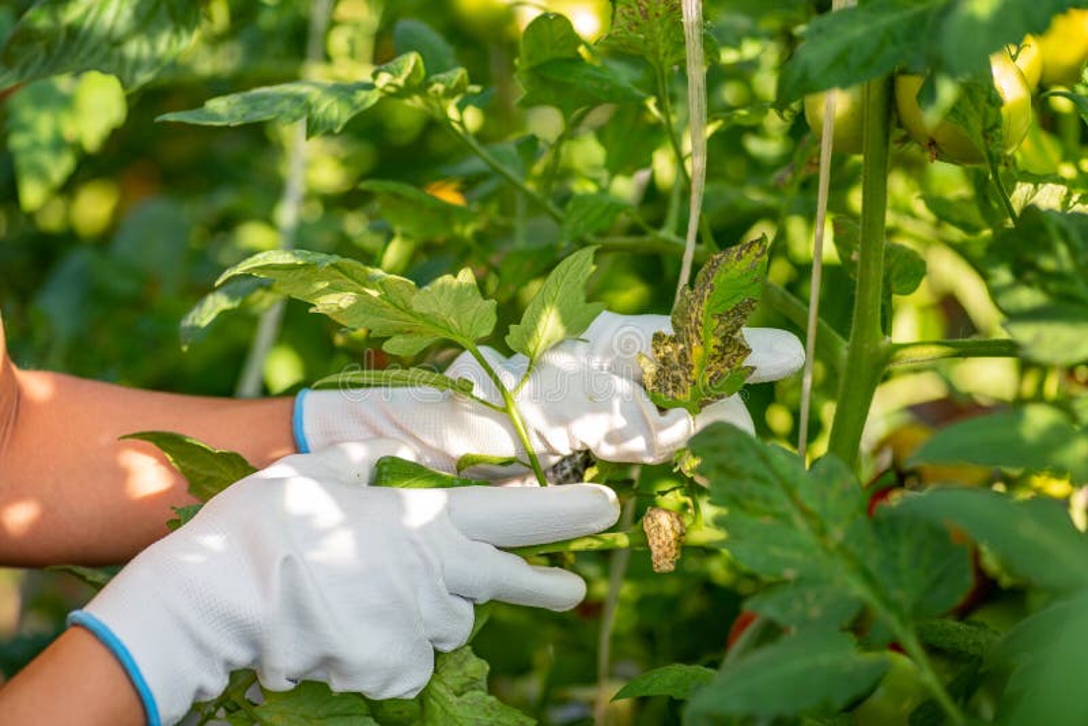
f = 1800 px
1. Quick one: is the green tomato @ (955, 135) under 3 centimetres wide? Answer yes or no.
no
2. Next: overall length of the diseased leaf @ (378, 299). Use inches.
4.3 inches
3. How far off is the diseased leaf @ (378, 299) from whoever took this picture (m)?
0.727 metres
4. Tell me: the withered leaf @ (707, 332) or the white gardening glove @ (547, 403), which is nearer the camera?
the withered leaf
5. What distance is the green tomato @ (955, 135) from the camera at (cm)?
74.8 centimetres
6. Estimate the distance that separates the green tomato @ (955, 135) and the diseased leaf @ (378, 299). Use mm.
249 millimetres
